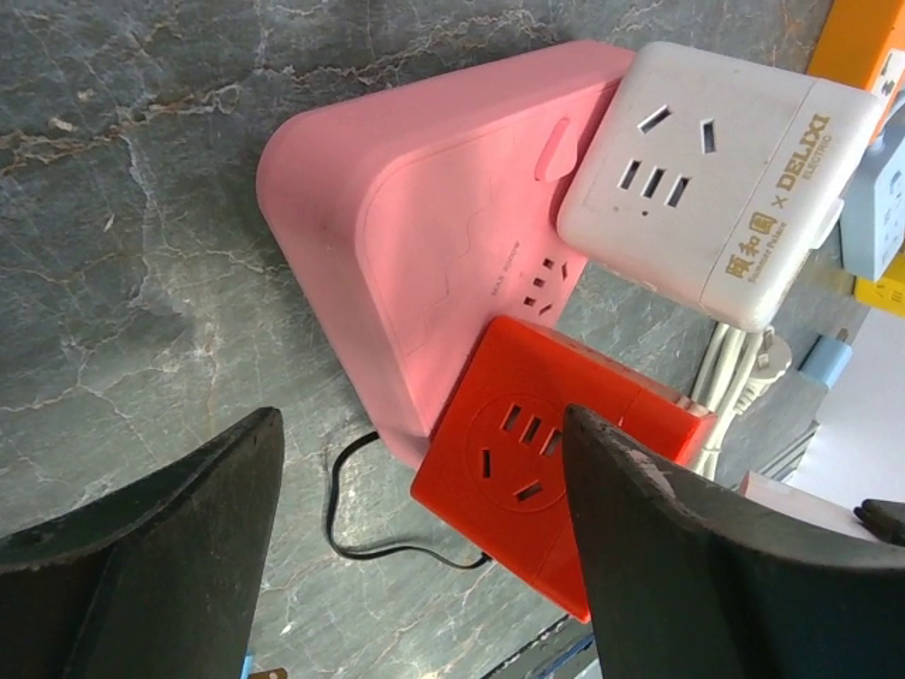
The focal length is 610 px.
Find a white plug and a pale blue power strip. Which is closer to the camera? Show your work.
White plug: pixel (699, 208), depth ≈ 14.4 cm
Pale blue power strip: pixel (874, 198), depth ≈ 40.6 cm
Comparison: 14.4 < 40.6
Answer: white plug
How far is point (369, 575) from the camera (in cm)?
26.3
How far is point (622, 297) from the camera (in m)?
0.30
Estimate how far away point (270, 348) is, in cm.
17.6
